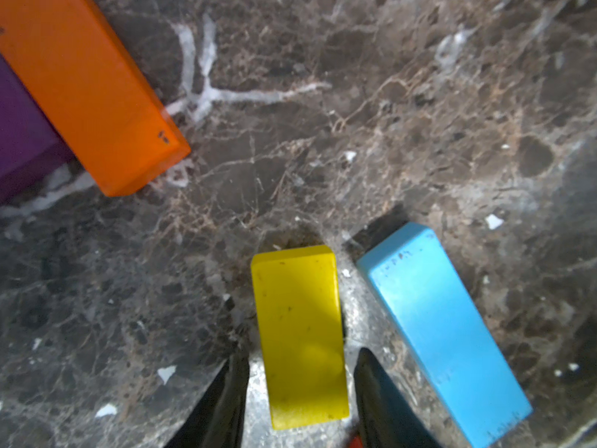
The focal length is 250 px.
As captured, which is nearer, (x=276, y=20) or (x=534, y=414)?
(x=276, y=20)

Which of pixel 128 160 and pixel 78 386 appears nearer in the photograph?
pixel 128 160

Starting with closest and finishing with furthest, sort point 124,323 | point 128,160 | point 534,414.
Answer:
point 128,160, point 124,323, point 534,414

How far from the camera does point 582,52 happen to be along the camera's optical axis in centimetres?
10.2

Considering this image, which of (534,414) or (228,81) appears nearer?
(228,81)

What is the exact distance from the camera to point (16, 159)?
77 millimetres

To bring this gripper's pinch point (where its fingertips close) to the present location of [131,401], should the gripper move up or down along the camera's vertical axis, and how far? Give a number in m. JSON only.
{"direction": "down", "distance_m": 0.020}

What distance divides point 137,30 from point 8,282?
10.0 cm

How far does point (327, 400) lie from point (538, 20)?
0.534 ft

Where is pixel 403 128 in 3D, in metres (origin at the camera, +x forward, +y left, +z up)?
(0.100, -0.042, 0.036)

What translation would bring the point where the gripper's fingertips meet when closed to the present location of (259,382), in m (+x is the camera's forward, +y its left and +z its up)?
(0.012, 0.016, -0.015)

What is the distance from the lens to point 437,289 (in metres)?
0.094

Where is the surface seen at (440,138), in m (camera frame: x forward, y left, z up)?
(0.101, -0.057, 0.033)

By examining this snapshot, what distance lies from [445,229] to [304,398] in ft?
0.278

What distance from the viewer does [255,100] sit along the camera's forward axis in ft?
0.307

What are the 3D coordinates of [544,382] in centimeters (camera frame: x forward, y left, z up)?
(11.9, -11.4, -6.9)

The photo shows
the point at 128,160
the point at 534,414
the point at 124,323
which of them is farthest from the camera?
the point at 534,414

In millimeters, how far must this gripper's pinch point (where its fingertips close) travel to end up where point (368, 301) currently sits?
37

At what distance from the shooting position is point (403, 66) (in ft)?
0.318

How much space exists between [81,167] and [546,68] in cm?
18.6

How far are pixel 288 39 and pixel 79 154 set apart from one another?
8.0 cm

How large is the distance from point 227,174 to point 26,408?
11.9 cm

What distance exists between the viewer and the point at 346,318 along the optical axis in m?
0.108

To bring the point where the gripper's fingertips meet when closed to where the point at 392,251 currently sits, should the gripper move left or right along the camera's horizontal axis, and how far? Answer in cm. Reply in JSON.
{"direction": "right", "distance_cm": 3.5}

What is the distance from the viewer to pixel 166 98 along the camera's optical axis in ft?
0.298

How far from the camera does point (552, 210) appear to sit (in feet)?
0.359

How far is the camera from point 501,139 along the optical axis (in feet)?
0.340
